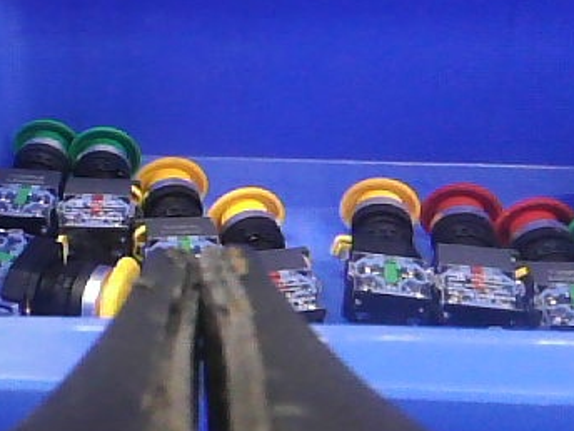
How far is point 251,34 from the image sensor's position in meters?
0.43

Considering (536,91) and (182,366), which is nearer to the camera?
(182,366)

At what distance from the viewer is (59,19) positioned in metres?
0.41

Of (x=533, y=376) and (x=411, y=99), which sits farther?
(x=411, y=99)

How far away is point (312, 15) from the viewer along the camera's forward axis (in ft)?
1.40

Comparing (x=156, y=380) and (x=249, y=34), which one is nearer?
(x=156, y=380)

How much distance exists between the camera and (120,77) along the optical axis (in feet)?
1.44

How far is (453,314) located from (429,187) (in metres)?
0.12

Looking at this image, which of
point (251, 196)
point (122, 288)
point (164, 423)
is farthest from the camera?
point (251, 196)

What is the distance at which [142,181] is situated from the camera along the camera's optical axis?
1.332 ft

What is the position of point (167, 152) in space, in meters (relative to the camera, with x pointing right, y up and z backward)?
(-0.069, 0.036, -0.468)

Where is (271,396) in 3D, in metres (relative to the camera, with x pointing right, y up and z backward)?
(-0.002, -0.017, -0.081)

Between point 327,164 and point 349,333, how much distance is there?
1.071 feet

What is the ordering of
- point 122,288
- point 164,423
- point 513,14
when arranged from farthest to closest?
point 513,14
point 122,288
point 164,423

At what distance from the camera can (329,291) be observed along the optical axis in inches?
15.51

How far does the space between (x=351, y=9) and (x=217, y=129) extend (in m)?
0.10

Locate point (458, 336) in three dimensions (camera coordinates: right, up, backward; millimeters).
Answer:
(29, -20, -149)

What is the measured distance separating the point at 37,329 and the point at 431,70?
0.35m

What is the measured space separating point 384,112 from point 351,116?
0.02 m

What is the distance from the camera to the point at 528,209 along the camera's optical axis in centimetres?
40.7

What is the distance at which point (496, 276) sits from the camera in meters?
0.37

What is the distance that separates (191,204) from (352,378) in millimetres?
310

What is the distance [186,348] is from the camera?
100mm
